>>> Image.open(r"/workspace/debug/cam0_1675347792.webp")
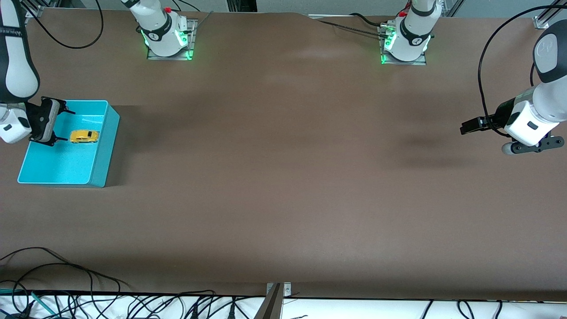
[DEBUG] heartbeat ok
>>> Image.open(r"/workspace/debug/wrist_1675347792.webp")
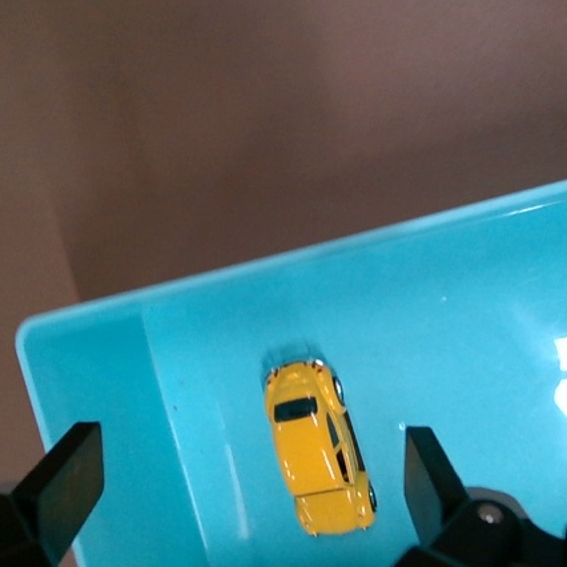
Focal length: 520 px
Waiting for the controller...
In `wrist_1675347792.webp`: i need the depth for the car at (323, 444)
approximately 293 mm
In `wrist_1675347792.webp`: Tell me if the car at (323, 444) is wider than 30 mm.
yes
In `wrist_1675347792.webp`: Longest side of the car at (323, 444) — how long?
approximately 107 mm
